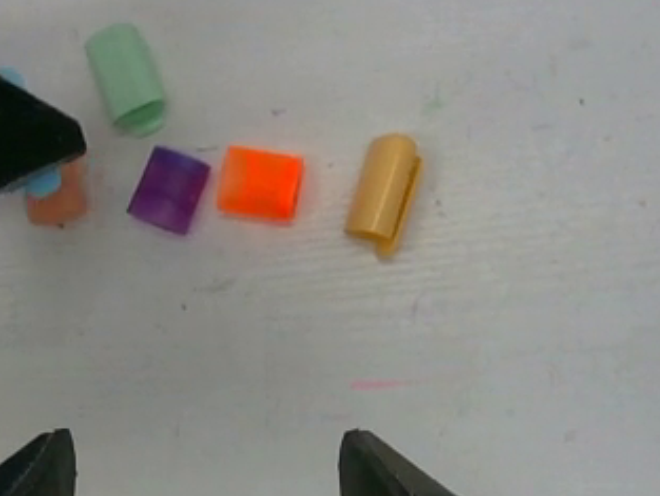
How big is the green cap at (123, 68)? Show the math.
Physical span ≈ 4.6 cm
Edge pixels: (109, 28), (148, 134)
Span in pixels = √((148 - 109)² + (134 - 28)²) = 113 px
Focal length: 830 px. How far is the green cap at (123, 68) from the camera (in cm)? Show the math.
Distance = focal length × physical span / span in pixels = 830 × 4.6 / 113 = 33.8 cm
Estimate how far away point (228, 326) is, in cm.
33.9
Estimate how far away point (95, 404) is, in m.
0.35
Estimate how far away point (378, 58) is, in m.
0.34
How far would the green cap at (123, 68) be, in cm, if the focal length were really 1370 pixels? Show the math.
Distance = focal length × physical span / span in pixels = 1370 × 4.6 / 113 = 55.8 cm
